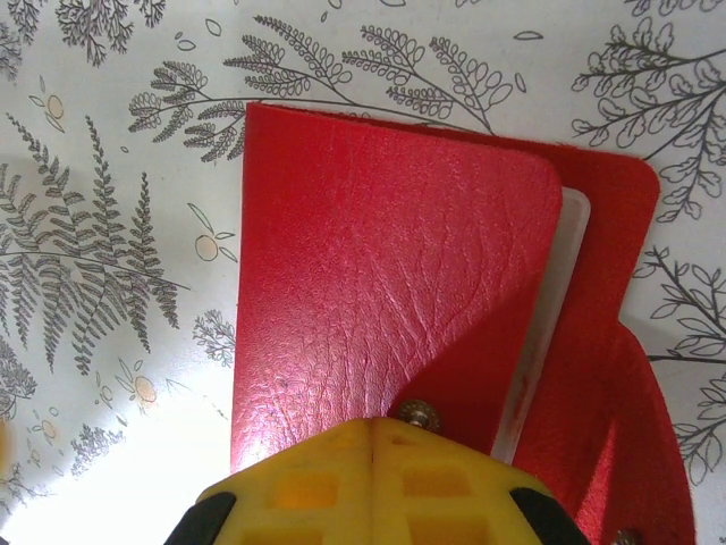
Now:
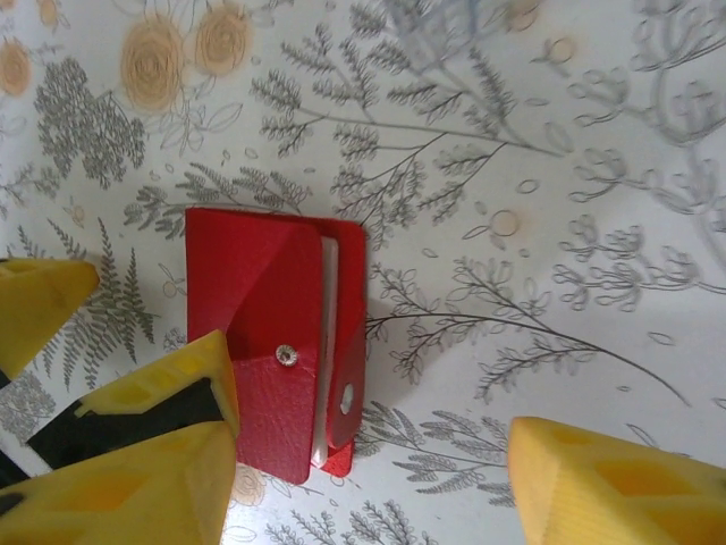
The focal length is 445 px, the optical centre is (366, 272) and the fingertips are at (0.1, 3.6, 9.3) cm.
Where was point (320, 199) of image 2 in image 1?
[545, 101]
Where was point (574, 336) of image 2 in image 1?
out of view
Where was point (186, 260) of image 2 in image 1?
[242, 204]
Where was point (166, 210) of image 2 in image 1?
[204, 109]
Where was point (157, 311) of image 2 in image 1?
[183, 280]
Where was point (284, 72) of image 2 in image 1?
out of view
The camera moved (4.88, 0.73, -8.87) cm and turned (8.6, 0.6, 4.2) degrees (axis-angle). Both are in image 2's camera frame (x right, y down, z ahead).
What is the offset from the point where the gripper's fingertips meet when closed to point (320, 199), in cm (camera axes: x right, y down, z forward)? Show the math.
Same point in image 1: (545, 101)
Lens distortion: small
Without the rotation = (545, 101) rotated by (-8.6, -0.6, -4.2) degrees = (522, 163)
Disparity in x = 522 − 320 = 202 px
Pixels from centre = 522 − 366 = 156 px
Depth = (focal length × move right − pixels from centre × move ahead) ÷ disparity = (445 × 4.88 − 156 × (-8.87)) ÷ 202 = (2171.6 − (-1383.72)) ÷ 202 = 3555.32 ÷ 202 = 17.6 cm
Right of the camera = (x − centre x) × depth ÷ focal length = (320 − 366) × 17.6 ÷ 445 = -1.8 cm
Down from the camera = (y − centre y) × depth ÷ focal length = (199 − 272) × 17.6 ÷ 445 = -2.9 cm
From the fingertips = (right, down, depth) − fingertips = (-1.8, -2.9, 17.6) − (0.1, 3.6, 9.3) = (-1.9, -6.5, 8.3) cm
If I closed now, would that point be between the fingertips? no
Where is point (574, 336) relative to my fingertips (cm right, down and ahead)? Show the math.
Same point in image 1: out of view, so can't triangulate
Depth by eye ≈ 14.4 cm
Right of the camera = (x − centre x) × depth ÷ focal length = (574 − 366) × 14.4 ÷ 445 = 6.7 cm
Down from the camera = (y − centre y) × depth ÷ focal length = (336 − 272) × 14.4 ÷ 445 = 2.1 cm
From the fingertips = (right, down, depth) − fingertips = (6.7, 2.1, 14.4) − (0.1, 3.6, 9.3) = (6.6, -1.5, 5.1) cm
If I closed now, would that point be between the fingertips? no
